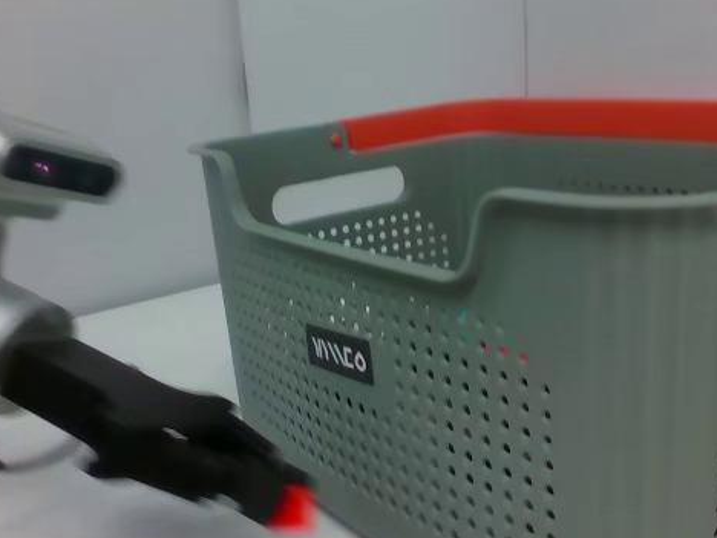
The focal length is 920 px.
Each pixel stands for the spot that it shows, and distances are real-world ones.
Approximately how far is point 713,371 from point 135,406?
245mm

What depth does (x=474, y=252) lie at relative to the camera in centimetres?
35.4

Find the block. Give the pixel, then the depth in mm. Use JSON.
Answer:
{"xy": [291, 506], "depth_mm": 411}

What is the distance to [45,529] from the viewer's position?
53.3 cm

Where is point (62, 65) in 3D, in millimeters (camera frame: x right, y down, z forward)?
(-286, -197, 887)

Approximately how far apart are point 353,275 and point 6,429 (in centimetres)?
37.3

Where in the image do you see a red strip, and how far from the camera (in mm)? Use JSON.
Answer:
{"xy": [586, 123], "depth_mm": 624}

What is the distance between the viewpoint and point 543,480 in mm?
365

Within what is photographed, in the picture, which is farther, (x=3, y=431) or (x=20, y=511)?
(x=3, y=431)

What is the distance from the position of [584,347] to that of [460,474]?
0.323 ft

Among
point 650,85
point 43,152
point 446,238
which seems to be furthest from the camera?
point 446,238

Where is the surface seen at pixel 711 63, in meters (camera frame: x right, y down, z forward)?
(0.209, -0.122, 0.565)

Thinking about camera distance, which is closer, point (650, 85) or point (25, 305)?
point (25, 305)

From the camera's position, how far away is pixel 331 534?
50.5cm

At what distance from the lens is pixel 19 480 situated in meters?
0.596

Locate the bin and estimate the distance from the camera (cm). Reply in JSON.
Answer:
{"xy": [586, 350], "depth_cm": 33.4}

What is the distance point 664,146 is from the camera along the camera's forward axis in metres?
0.581

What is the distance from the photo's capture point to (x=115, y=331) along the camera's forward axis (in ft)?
2.876

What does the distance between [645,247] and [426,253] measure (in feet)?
1.268

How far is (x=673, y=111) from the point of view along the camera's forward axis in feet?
1.881
